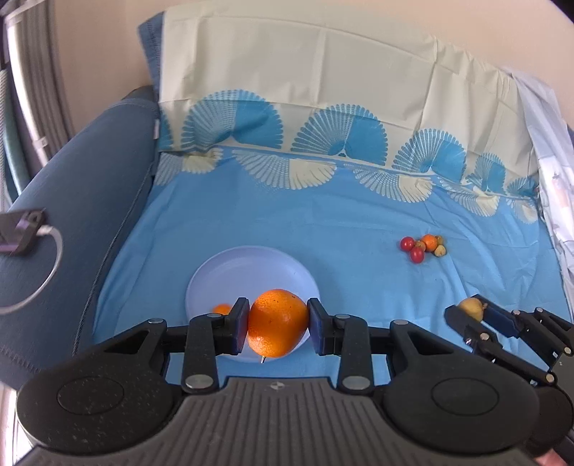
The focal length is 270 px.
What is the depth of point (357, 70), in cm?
54.5
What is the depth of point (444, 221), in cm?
57.9
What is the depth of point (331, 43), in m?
0.502
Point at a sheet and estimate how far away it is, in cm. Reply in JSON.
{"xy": [341, 222], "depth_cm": 53.7}
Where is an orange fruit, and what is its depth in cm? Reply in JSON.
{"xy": [276, 322], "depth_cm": 12.7}
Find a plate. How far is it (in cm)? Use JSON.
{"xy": [229, 265], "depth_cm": 42.4}
